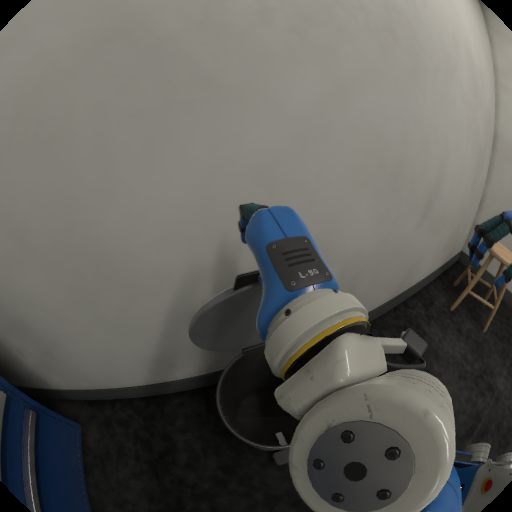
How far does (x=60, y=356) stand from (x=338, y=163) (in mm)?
892

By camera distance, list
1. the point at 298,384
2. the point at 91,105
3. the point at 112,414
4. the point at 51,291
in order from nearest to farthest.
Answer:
1. the point at 298,384
2. the point at 91,105
3. the point at 51,291
4. the point at 112,414

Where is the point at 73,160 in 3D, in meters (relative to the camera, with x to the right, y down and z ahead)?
(-0.270, -0.141, 0.194)

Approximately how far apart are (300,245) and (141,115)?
27.4cm

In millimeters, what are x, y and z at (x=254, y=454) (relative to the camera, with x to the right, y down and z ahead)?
(-5, 640, 442)

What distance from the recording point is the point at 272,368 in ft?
0.322

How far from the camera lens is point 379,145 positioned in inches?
14.09

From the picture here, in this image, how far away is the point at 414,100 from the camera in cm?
30.9

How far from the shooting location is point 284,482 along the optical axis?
34.9cm

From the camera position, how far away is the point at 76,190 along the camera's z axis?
21.9cm

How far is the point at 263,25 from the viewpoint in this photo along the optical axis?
0.170 meters

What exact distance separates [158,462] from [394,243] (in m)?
1.103

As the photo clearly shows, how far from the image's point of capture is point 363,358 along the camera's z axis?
0.246 feet

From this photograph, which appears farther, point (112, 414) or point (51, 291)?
point (112, 414)

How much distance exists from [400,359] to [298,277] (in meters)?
0.935

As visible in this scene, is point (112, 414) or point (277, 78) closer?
point (277, 78)

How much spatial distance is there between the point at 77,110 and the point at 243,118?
0.837ft

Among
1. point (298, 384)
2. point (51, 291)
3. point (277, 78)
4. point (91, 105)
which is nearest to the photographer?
point (298, 384)

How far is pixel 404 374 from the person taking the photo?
0.067 metres

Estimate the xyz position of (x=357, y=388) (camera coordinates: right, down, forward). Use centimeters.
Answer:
(3.6, 4.7, 5.6)

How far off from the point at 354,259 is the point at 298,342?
1.701ft

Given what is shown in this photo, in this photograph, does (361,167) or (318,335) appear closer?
(318,335)

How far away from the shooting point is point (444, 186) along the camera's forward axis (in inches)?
21.52
